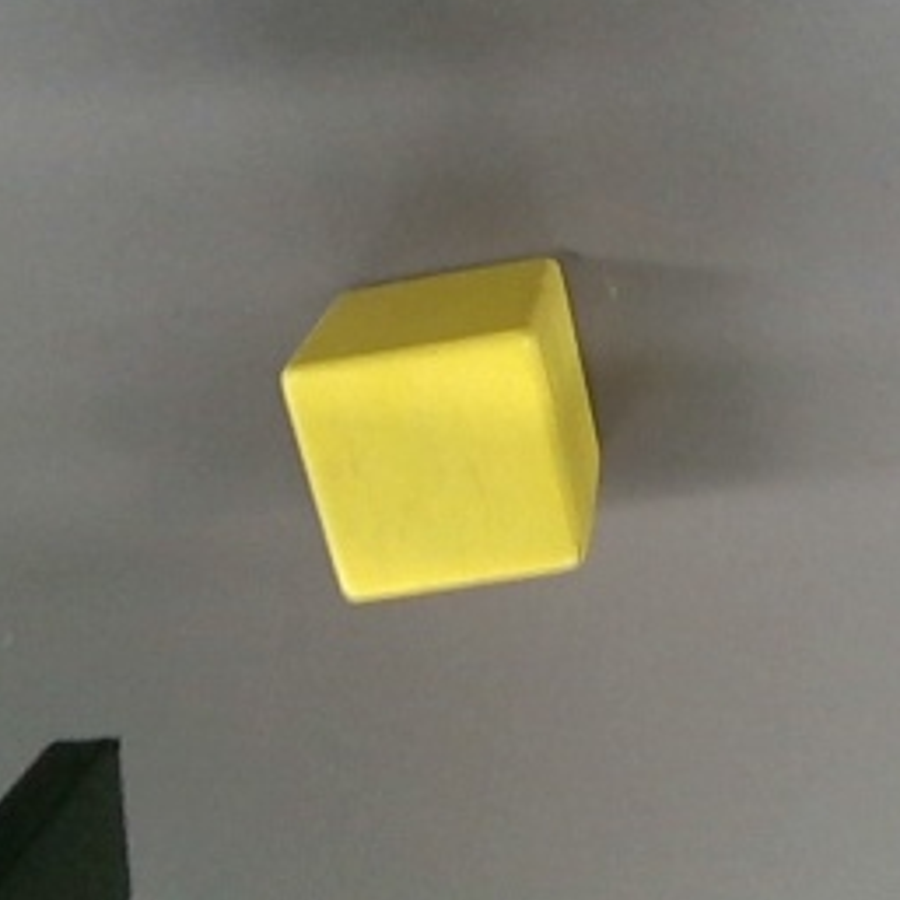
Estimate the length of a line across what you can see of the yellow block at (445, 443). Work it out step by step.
Physical size ≈ 6.4 cm
Endpoints: (414, 282), (473, 584)
Size in pixels = √((473 - 414)² + (584 - 282)²) = 308 px
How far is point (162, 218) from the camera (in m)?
0.293
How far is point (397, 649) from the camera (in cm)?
32.2
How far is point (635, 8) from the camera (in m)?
0.274
